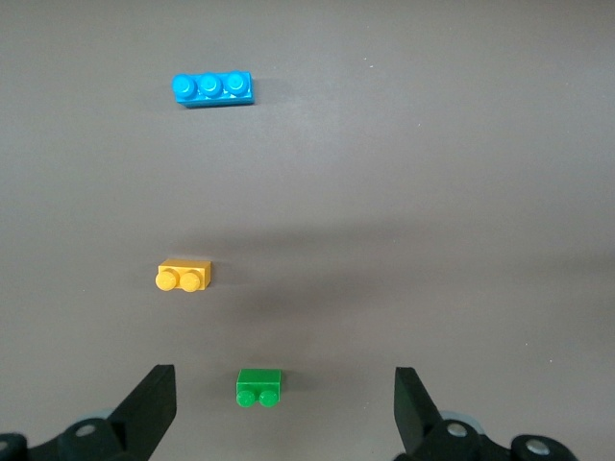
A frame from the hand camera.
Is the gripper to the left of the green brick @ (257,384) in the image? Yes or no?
No.

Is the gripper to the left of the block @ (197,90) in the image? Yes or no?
No.

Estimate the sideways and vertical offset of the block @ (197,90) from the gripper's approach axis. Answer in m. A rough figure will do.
Left by 0.13 m, up by 0.21 m.

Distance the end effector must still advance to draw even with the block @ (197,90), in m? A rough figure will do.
0.31 m.

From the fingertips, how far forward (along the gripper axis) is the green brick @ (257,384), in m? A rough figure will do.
0.36 m.

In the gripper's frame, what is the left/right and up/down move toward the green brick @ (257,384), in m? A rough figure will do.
Left by 0.07 m, down by 0.19 m.

